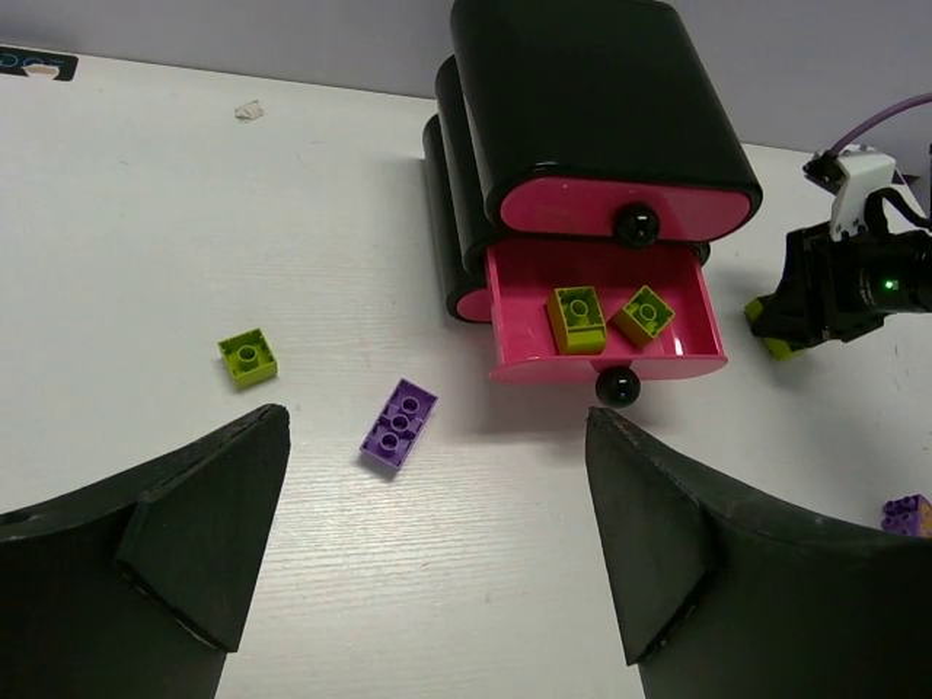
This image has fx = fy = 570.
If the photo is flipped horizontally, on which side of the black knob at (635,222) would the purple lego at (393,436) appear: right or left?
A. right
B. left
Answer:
A. right
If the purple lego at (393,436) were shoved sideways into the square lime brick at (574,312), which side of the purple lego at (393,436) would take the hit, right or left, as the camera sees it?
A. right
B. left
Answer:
A. right
